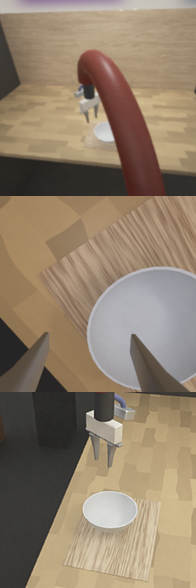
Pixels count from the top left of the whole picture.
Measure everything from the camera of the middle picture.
Distance of the bowl at (159, 321) relative to pixel (46, 280) (mm)? 150 mm
At what distance from the camera does the bowl at (159, 321) appear (mm)? 269 mm
Please tell me the depth of pixel (67, 369) as seen from the camera. Report lengths in mm. 290 mm
Give the depth of pixel (147, 298) relative to the camera. Report lengths in mm. 259 mm
